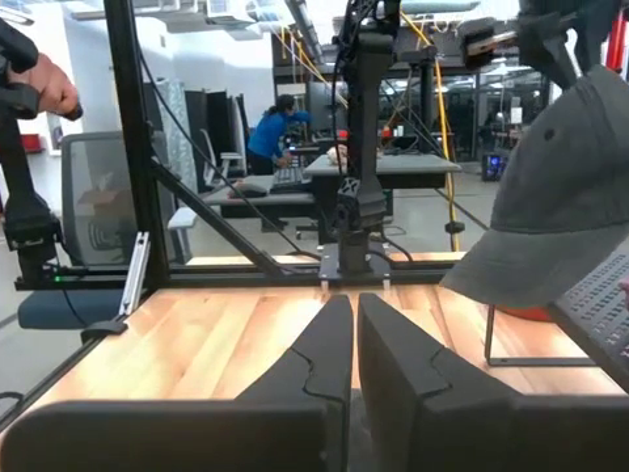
Input: the depth at point x=507, y=355 in m? Format: JSON
Output: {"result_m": 0.51}
Input: For point x=459, y=123 and point x=429, y=172, whose distance to the camera is larger? Format: JSON
Output: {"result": "point x=459, y=123"}
Input: In terms of depth, which comes first from the camera: point x=125, y=445 or point x=397, y=373? Format: JSON
Output: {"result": "point x=125, y=445"}
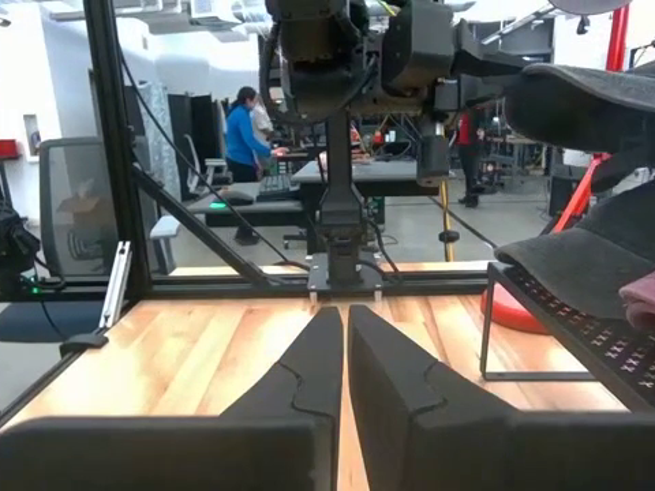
Input: the depth at point x=530, y=283 in m? Format: JSON
Output: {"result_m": 0.40}
Input: For point x=44, y=74 and point x=607, y=240, whose distance to the camera is larger? Format: JSON
Output: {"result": "point x=44, y=74"}
Input: In terms of depth, which comes first from the camera: point x=554, y=250 or point x=621, y=469? Format: JSON
Output: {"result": "point x=621, y=469"}
